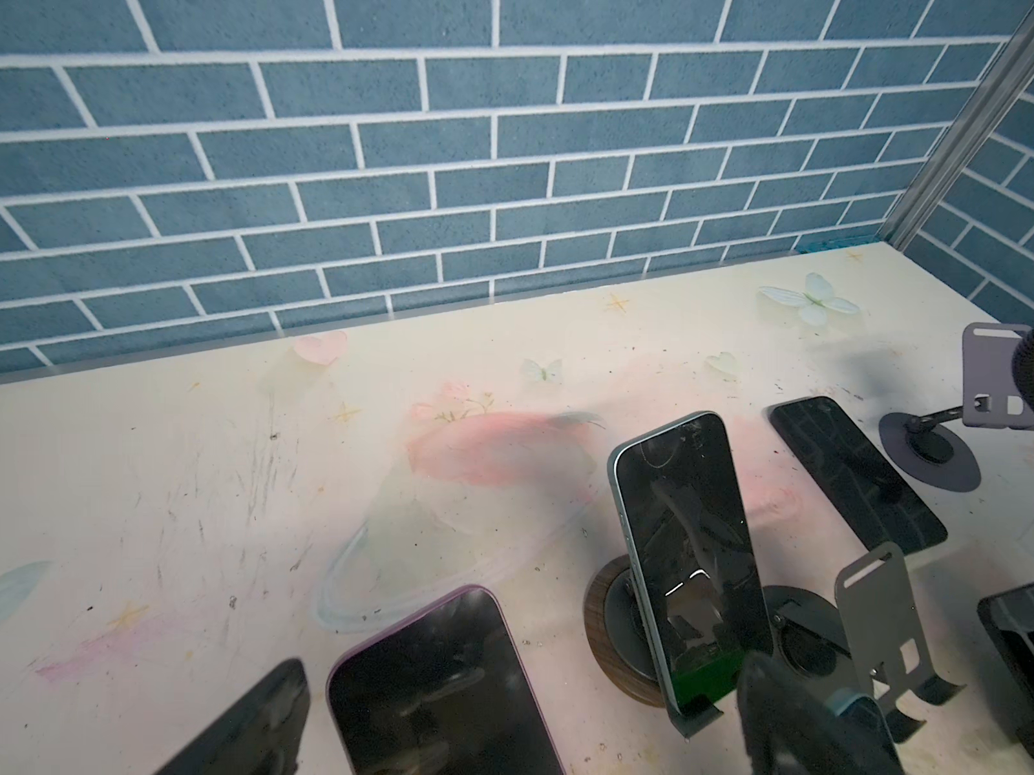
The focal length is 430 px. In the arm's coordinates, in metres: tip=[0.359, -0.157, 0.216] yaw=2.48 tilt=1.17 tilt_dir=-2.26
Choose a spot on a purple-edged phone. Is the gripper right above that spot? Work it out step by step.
Purple-edged phone: pixel (430, 692)
Where the gripper would land: (497, 744)
Error right in the image: about -0.027 m
Error up in the image: about 0.014 m
Image right, in the arm's axes = (cos(yaw), sin(yaw)) = (cos(2.48), sin(2.48)) = (-0.789, 0.614)
Image up, in the arm's axes = (-sin(yaw), cos(yaw)) = (-0.614, -0.789)
Move = error right * image right + error up * image up = -0.027 * (-0.789, 0.614) + 0.014 * (-0.614, -0.789) = (0.013, -0.028) m
Goal = tip + move = (0.359, -0.157) + (0.013, -0.028) = (0.372, -0.185) m
Distance to move = sqrt(0.013^2 + (-0.028)^2) = 0.031 m
Lined up (within 0.02 m)? 0.031 >= 0.02, so no
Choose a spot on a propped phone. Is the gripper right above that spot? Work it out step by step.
Propped phone: pixel (671, 472)
Where the gripper would land: (497, 744)
Error right in the image: about 0.087 m
Error up in the image: about 0.106 m
Image right, in the arm's axes = (cos(yaw), sin(yaw)) = (cos(2.48), sin(2.48)) = (-0.789, 0.614)
Image up, in the arm's axes = (-sin(yaw), cos(yaw)) = (-0.614, -0.789)
Move = error right * image right + error up * image up = 0.087 * (-0.789, 0.614) + 0.106 * (-0.614, -0.789) = (-0.134, -0.030) m
Goal = tip + move = (0.359, -0.157) + (-0.134, -0.030) = (0.225, -0.187) m
Distance to move = sqrt((-0.134)^2 + (-0.030)^2) = 0.137 m
Lined up (within 0.02 m)? 0.137 >= 0.02, so no
